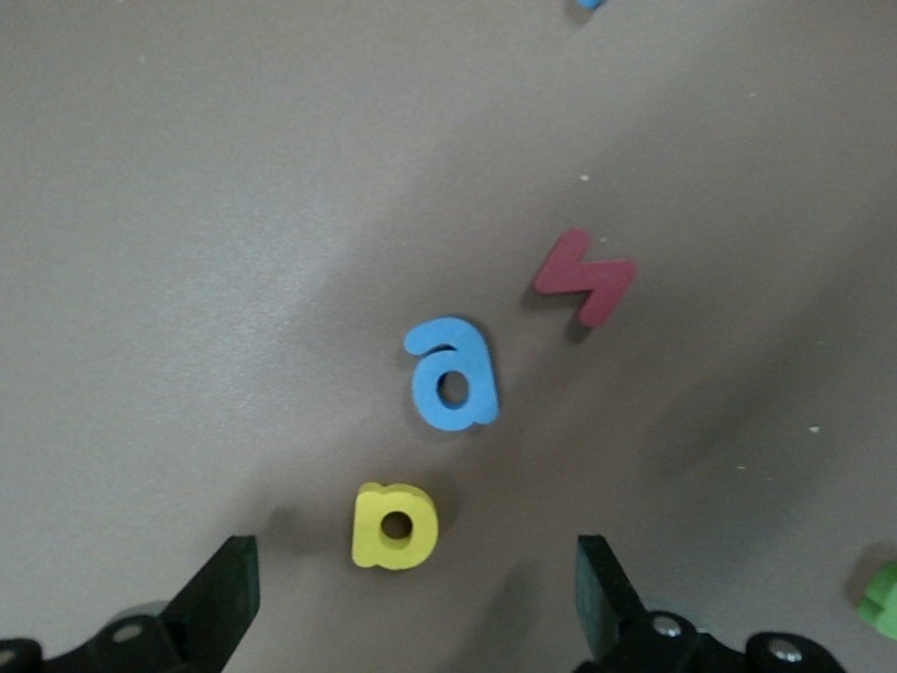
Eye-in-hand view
Prompt: To crop the yellow letter at (387, 553) out of the photo while keeping the blue letter at (450, 344), which edge should you trim from: top or bottom?
Response: bottom

Prompt: If the photo is trimmed a little at a time from the top, which of the yellow letter at (387, 553) or the blue letter at (450, 344) gets cut off first?
Response: the blue letter

